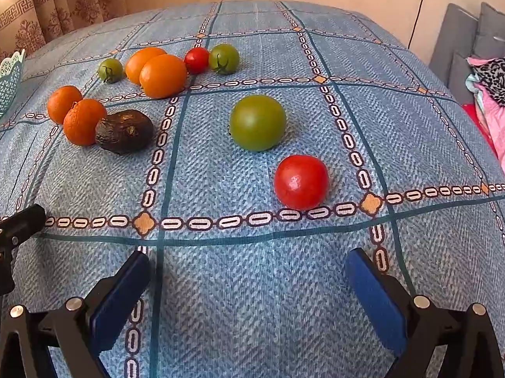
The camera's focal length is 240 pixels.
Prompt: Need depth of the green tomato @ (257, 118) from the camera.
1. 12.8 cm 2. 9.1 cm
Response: 1

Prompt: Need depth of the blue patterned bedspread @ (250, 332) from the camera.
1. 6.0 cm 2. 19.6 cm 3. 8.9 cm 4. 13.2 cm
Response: 3

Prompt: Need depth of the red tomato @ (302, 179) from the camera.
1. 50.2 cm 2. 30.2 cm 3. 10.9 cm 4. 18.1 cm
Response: 3

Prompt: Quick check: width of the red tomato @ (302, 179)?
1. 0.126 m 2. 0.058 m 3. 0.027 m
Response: 3

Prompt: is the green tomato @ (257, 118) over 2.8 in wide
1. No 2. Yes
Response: 1

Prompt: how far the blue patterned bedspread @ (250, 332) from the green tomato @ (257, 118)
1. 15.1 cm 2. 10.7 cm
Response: 2

